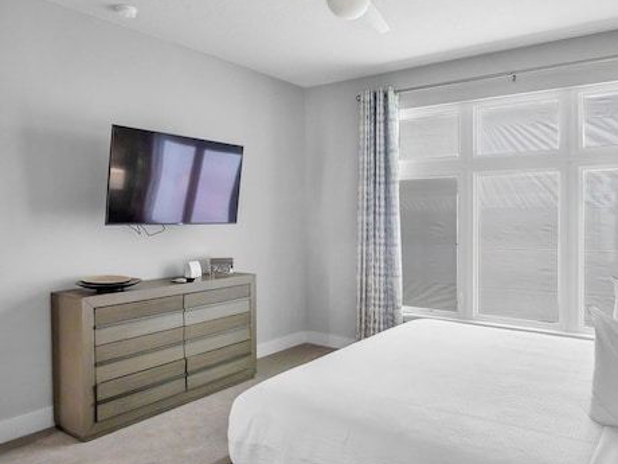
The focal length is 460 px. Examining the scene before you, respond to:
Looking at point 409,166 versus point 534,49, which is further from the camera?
point 409,166

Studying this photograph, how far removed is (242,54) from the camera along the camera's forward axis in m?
4.19

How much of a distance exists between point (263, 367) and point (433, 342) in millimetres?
2216

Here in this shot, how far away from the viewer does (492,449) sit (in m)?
1.37

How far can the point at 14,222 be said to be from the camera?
3.15m

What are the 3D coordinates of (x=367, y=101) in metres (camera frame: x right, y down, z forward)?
(0.60, -1.33, 4.60)

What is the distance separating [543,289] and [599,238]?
0.63m

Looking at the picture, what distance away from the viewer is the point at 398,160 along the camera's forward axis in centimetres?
451

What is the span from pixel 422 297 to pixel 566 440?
125 inches

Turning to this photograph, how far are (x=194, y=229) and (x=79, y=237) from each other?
0.96 metres

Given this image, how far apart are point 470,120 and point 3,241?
3.79 meters

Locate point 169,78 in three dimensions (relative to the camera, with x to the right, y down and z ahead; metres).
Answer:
(-1.16, -1.29, 3.98)

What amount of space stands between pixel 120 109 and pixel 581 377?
355 centimetres

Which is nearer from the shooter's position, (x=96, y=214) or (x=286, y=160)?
(x=96, y=214)

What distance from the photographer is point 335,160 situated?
5.04 m

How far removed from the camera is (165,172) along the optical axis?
356 centimetres

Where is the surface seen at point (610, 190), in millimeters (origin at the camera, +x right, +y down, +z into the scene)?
(2461, -340, 3495)

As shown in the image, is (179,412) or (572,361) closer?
(572,361)

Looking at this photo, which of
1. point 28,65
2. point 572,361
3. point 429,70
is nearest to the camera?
point 572,361

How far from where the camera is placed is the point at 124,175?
3320 millimetres

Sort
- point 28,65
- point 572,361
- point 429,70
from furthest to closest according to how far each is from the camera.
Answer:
point 429,70 → point 28,65 → point 572,361

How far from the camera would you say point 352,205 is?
4908mm

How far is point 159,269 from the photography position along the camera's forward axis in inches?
155
